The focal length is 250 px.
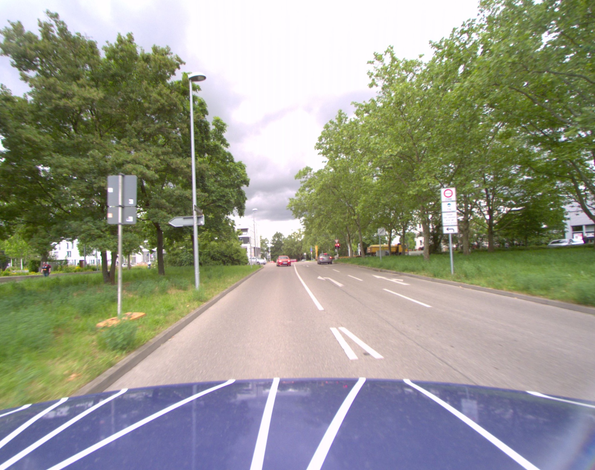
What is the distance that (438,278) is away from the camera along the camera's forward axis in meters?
11.7

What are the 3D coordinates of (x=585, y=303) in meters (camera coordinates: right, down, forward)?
(6.13, 1.48, 5.89)

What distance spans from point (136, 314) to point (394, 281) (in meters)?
11.2

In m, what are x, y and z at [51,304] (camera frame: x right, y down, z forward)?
(-6.96, 1.96, 6.49)

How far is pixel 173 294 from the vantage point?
926cm

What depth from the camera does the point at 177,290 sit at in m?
9.58

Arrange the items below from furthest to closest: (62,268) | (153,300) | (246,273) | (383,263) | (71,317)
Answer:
(62,268), (383,263), (246,273), (153,300), (71,317)

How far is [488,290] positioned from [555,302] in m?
2.14

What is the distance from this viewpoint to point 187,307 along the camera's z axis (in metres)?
6.78

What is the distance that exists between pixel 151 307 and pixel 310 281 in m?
8.25

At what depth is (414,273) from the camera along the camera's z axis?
14.6 meters

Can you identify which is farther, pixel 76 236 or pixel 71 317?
pixel 76 236

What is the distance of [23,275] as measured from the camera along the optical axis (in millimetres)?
20634

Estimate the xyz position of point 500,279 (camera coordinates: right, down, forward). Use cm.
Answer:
(743, 166, 996)

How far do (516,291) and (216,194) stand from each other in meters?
13.7

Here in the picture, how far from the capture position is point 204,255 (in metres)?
33.1

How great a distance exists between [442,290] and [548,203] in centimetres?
3165

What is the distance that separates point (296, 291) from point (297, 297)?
4.16 ft

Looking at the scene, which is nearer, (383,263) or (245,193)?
(245,193)

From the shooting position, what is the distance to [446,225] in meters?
11.9

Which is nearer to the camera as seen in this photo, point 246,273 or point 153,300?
point 153,300

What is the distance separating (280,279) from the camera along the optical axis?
1506 centimetres

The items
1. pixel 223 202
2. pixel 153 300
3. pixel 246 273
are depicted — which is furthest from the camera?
pixel 246 273
